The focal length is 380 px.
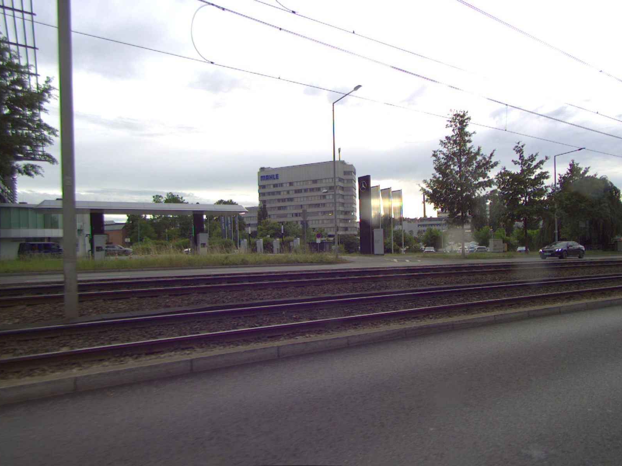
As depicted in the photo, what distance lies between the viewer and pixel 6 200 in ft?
141

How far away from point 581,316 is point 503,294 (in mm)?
2303

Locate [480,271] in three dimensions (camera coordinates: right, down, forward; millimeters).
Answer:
(6347, 1396, 14462)

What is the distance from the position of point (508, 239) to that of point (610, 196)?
1006 inches

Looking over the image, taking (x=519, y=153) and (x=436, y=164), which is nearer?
(x=436, y=164)

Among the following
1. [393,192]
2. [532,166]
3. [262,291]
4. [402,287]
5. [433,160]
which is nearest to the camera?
[262,291]

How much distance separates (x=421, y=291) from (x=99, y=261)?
16309mm

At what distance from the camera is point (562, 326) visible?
21.3 ft

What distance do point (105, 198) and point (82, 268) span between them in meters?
13.5

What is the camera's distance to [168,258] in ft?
69.5

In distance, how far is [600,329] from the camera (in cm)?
639

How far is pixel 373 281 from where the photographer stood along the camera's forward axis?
11148 millimetres

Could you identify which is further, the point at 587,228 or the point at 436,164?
the point at 587,228

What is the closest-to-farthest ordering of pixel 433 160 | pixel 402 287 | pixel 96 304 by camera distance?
1. pixel 96 304
2. pixel 402 287
3. pixel 433 160

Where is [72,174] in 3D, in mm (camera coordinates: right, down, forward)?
(-4282, -998, 6770)

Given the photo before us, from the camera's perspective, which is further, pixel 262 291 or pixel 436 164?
pixel 436 164

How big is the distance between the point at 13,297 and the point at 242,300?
432 cm

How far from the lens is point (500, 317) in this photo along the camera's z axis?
6.97 meters

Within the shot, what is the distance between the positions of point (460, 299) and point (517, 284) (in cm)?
383

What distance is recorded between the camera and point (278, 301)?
339 inches

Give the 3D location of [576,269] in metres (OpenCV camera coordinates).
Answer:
(11.60, 1.53, 16.97)

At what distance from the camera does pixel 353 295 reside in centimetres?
908

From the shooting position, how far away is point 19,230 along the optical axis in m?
43.8
